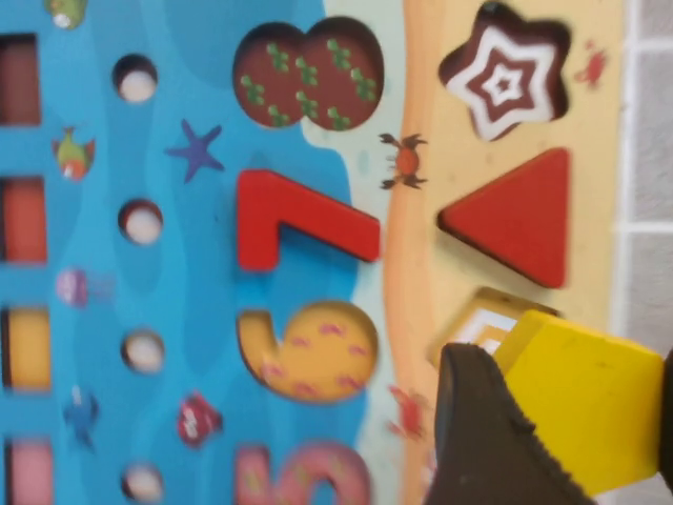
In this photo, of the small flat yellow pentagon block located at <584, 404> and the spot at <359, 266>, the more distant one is the spot at <359, 266>.
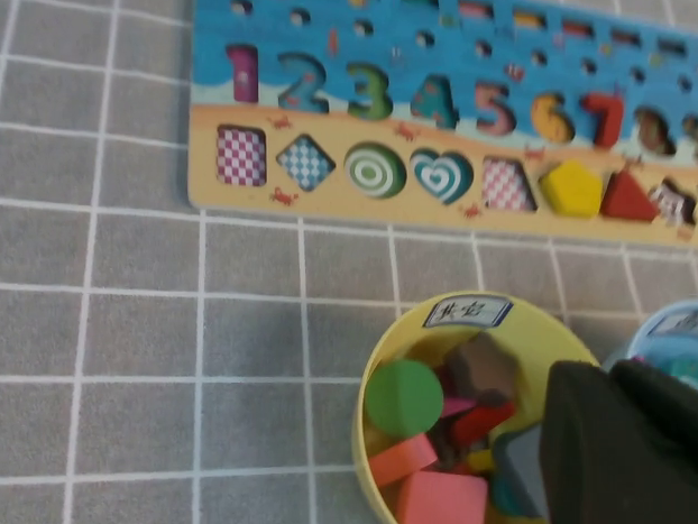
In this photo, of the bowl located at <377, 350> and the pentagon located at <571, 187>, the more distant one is the pentagon.
